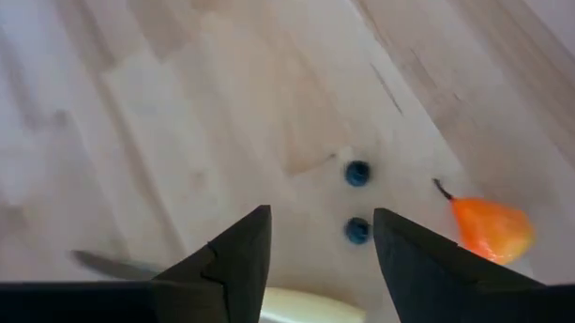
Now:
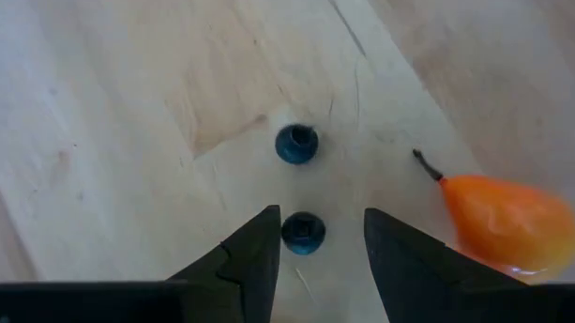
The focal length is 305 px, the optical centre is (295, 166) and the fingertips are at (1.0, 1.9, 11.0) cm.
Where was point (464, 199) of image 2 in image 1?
[464, 212]
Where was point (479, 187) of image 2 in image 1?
[475, 205]
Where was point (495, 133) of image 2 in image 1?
[489, 169]
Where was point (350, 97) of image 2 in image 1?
[391, 143]
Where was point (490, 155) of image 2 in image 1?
[485, 183]
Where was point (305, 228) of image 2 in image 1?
[360, 228]
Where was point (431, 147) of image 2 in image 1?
[445, 177]
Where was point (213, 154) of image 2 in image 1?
[299, 177]
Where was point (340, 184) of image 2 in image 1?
[383, 200]
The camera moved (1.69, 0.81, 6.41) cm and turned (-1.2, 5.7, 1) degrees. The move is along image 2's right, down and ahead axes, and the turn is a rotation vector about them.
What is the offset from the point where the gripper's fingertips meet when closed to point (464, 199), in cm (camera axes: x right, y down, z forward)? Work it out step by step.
Same point in image 1: (464, 212)
Lens distortion: small
Corrected for the turn = (464, 212) rotated by (1.2, -5.7, -1) degrees = (427, 201)
Parallax in x = 427 - 464 = -37 px
Pixels from centre = 427 - 295 = 132 px
Depth = (focal length · move right - pixels from centre · move ahead) / parallax = (305 · 1.69 - 132 · 6.41) / (-37) = (515.45 - 846.12) / (-37) = -330.67 / (-37) = 8.9 cm
Right of the camera = (x - centre x) · depth / focal length = (464 - 295) · 8.9 / 305 = 4.9 cm
Down from the camera = (y - centre y) · depth / focal length = (199 - 166) · 8.9 / 305 = 1.0 cm
From the fingertips = (right, down, depth) - fingertips = (4.9, 1.0, 8.9) - (1.0, 1.9, 11.0) = (3.9, -0.9, -2.1) cm
If I closed now, would that point be between the fingertips? maybe
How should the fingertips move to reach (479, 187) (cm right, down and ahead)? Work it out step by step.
Same point in image 1: (475, 205)
Lens distortion: small
Corrected for the turn = (475, 205) rotated by (1.2, -5.7, -1) degrees = (436, 194)
Parallax in x = 436 - 479 = -43 px
Pixels from centre = 436 - 295 = 141 px
Depth = (focal length · move right - pixels from centre · move ahead) / parallax = (305 · 1.69 - 141 · 6.41) / (-43) = (515.45 - 903.81) / (-43) = -388.36 / (-43) = 9.0 cm
Right of the camera = (x - centre x) · depth / focal length = (479 - 295) · 9.0 / 305 = 5.4 cm
Down from the camera = (y - centre y) · depth / focal length = (187 - 166) · 9.0 / 305 = 0.6 cm
From the fingertips = (right, down, depth) - fingertips = (5.4, 0.6, 9.0) - (1.0, 1.9, 11.0) = (4.4, -1.3, -2.0) cm
If I closed now, would that point be between the fingertips? no
